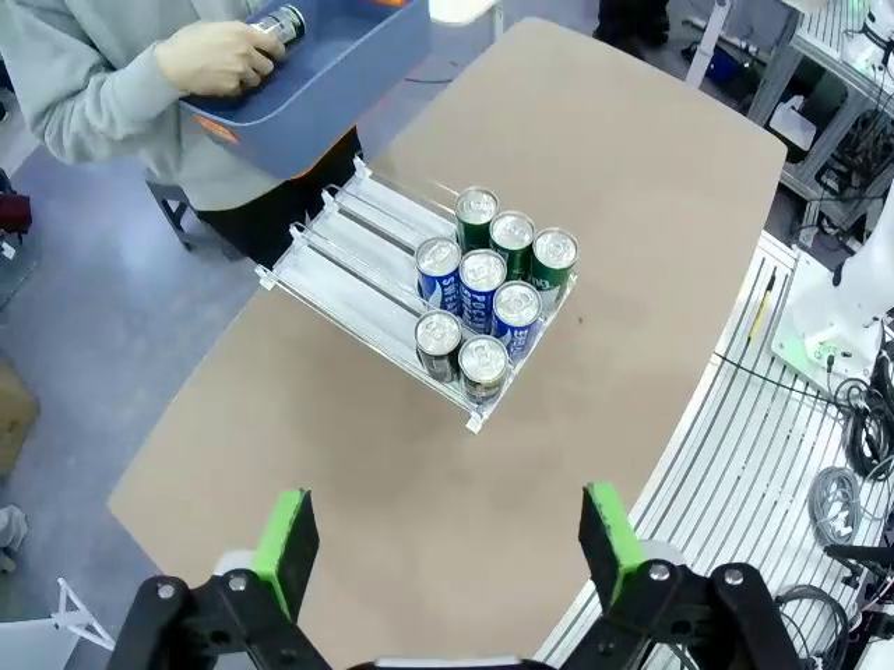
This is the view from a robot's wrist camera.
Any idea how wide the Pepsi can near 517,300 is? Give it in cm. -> 4.5 centimetres.
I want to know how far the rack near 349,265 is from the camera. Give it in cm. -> 70.2 centimetres.
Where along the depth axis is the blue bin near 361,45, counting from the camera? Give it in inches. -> 17.6 inches.
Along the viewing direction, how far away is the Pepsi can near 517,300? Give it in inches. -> 20.7 inches.
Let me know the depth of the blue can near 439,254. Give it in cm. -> 55.1 centimetres.
